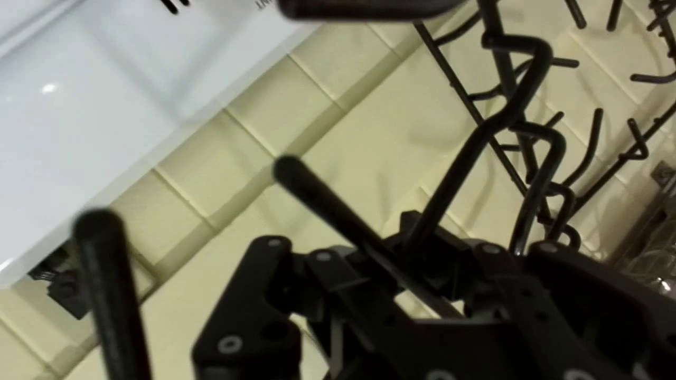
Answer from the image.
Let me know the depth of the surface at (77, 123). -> roughly 26.8 centimetres
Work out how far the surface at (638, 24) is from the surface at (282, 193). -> roughly 44.8 centimetres
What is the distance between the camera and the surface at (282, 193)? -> roughly 34.7 centimetres
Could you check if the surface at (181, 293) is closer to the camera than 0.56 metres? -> yes
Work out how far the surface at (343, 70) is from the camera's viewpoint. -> roughly 38.6 centimetres
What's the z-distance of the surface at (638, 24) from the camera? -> roughly 44.4 centimetres
